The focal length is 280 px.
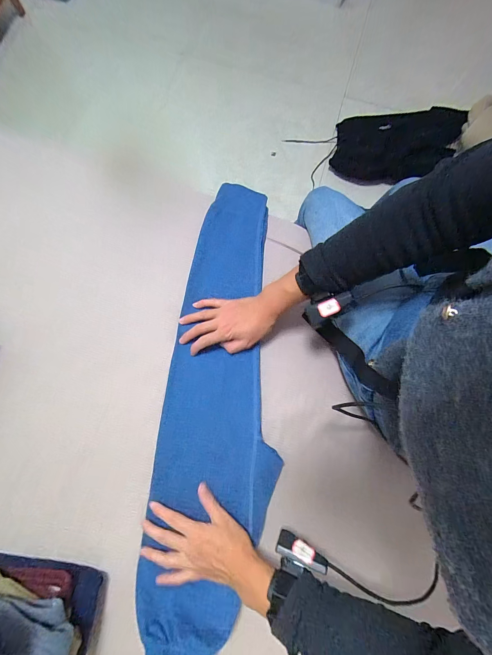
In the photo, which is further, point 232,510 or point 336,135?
point 336,135

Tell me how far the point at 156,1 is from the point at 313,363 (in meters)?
1.127

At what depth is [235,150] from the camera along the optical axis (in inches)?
43.85

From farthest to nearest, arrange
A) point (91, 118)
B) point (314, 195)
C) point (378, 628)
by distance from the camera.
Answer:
point (91, 118)
point (314, 195)
point (378, 628)

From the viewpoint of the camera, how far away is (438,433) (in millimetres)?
196

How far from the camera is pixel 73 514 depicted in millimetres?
469

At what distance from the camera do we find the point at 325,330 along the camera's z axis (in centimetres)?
48.9

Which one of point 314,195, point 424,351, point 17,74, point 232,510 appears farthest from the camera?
point 17,74

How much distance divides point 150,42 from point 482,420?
4.869 ft

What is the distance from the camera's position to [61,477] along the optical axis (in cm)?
48.7

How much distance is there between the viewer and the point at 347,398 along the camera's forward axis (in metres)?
0.491

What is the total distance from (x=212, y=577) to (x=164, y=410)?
23.9 centimetres

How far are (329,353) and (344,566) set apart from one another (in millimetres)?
325

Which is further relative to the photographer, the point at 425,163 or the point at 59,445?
the point at 425,163

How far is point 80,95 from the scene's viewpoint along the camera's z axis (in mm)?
1187

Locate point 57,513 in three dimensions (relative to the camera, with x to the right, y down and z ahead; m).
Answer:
(-0.312, 0.309, 0.460)

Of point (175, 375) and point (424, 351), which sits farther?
point (175, 375)

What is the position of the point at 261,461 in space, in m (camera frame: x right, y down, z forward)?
(0.024, 0.210, 0.436)

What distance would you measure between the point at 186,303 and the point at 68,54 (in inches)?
49.04

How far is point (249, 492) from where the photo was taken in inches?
16.80

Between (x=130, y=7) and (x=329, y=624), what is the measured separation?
149.7cm

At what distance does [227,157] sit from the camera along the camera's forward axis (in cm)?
111.5

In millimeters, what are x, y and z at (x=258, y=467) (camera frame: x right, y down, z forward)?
(20, 218, 432)
